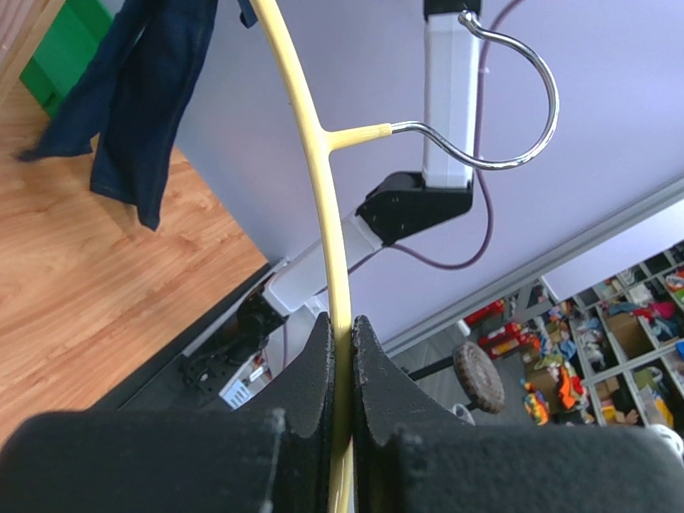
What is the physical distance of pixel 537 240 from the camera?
2.762 ft

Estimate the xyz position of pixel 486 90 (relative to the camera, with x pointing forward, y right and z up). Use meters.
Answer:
(0.772, 0.242, 0.279)

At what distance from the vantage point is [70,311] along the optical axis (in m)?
0.590

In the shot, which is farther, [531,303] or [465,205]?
[531,303]

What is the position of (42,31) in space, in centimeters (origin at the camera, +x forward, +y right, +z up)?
(28.4, -18.4, 13.8)

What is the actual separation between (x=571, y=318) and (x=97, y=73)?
5944 mm

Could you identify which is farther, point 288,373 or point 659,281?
point 659,281

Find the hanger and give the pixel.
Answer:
(333, 241)

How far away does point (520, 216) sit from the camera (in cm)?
83.5

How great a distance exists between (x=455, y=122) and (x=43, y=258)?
1.773ft

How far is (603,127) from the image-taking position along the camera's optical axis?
744 millimetres

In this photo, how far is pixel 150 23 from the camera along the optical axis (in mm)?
602

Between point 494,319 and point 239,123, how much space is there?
11.729 ft

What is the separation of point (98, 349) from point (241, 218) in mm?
449

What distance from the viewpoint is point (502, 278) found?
2.904 feet

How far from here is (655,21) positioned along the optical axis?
67.3cm

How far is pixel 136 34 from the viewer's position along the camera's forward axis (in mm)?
619

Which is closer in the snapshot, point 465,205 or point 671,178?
point 465,205
